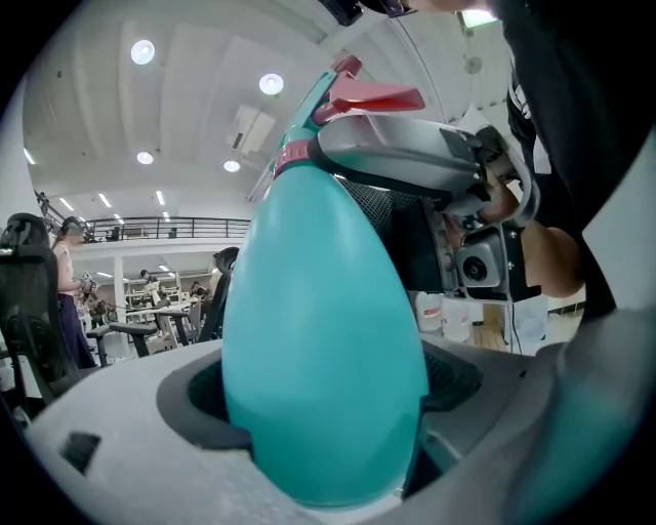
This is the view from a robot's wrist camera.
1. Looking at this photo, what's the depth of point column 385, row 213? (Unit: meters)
0.125
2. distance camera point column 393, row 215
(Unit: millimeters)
125
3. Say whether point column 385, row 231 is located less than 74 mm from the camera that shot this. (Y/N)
N.
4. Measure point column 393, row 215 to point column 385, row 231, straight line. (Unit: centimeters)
1.6
